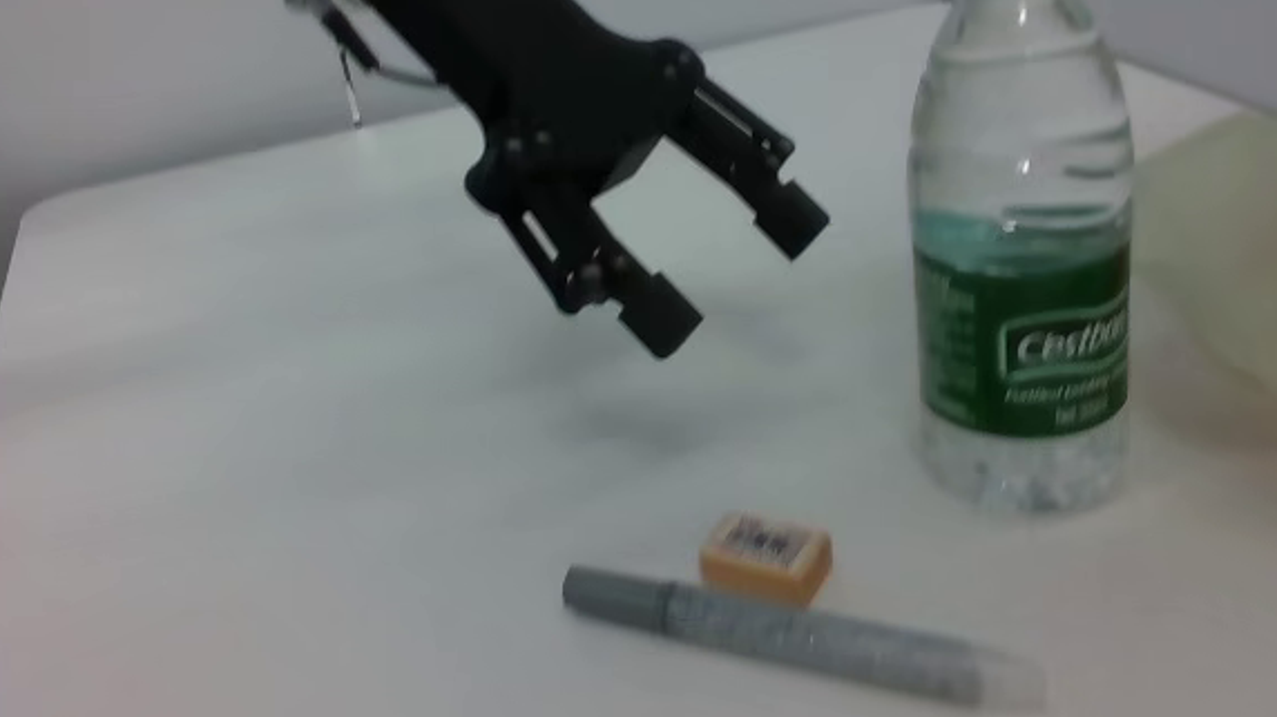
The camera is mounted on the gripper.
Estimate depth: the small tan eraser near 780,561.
38.1 centimetres

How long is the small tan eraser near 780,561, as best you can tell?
3.5 centimetres

